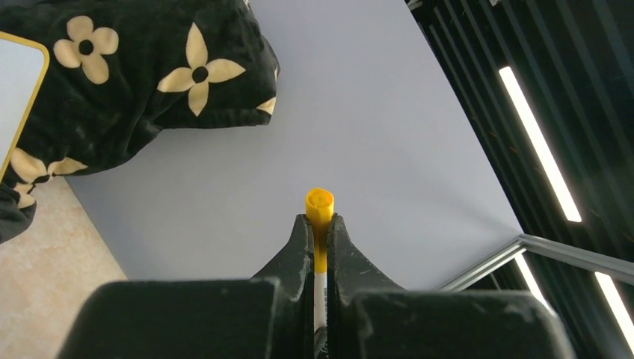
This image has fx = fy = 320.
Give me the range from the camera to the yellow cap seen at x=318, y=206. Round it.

I'd say 13 centimeters.

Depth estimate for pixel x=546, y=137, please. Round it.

227 centimeters or so.

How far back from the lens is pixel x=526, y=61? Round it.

Pixel x=526, y=61 sits about 225 centimeters away.

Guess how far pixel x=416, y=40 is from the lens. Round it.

It's about 84 centimeters away.

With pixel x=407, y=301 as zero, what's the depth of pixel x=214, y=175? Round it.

Estimated 77 centimeters.

